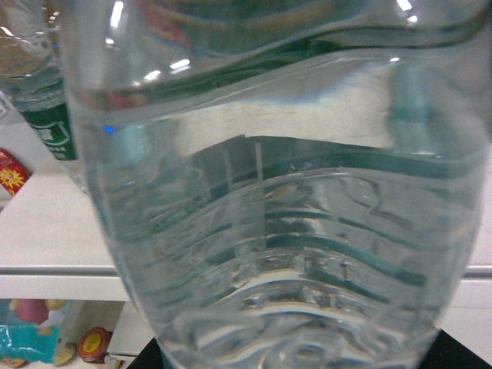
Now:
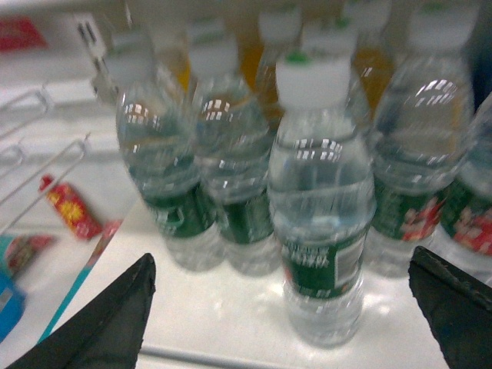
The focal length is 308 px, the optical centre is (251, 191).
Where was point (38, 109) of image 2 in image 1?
out of view
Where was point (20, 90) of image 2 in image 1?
out of view
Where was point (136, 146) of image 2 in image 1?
out of view
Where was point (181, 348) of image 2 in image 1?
[77, 260]
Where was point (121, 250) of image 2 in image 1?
[34, 190]
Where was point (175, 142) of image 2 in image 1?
[34, 51]
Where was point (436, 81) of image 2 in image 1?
out of view
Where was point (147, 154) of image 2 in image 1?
[8, 65]
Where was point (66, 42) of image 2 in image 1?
out of view
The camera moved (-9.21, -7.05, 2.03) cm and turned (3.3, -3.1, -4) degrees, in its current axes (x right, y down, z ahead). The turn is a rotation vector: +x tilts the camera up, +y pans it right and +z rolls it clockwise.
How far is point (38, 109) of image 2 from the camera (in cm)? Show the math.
Same point in image 1: out of view, so can't triangulate
Estimated depth ≈ 53.8 cm
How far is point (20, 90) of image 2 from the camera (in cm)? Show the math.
Same point in image 1: out of view, so can't triangulate
Estimated depth ≈ 49.9 cm
